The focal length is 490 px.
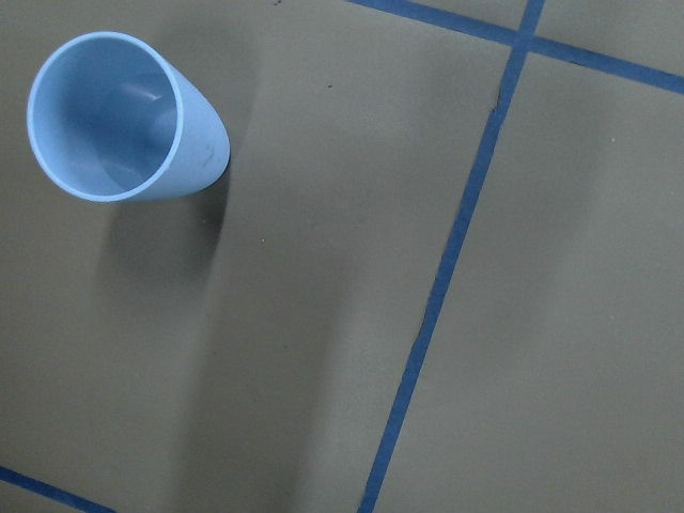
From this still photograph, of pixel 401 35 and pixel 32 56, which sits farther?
pixel 32 56

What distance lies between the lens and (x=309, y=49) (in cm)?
32.3

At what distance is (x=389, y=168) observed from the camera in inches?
12.72

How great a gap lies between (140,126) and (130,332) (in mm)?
142

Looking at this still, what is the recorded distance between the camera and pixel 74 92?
0.26 meters

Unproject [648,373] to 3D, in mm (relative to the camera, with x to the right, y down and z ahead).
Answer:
(195, 76, 315)

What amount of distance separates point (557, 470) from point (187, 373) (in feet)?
0.84

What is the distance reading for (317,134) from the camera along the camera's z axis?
32.6 cm

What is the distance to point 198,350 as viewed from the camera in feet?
1.13

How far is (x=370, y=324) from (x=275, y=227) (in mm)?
92

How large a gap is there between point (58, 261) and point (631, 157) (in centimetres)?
39.0

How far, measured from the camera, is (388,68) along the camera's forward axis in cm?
31.9

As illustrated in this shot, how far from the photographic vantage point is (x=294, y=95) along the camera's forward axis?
326mm

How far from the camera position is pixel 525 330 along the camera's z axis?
321 millimetres

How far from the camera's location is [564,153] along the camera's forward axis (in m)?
0.31

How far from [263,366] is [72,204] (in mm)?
176

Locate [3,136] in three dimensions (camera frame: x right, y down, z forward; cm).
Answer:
(-24.1, -8.4, 34.9)

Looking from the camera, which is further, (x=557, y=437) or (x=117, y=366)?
(x=117, y=366)

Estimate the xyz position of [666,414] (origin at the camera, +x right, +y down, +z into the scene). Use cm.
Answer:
(20.7, 10.2, 31.5)

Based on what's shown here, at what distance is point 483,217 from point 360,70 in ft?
0.41
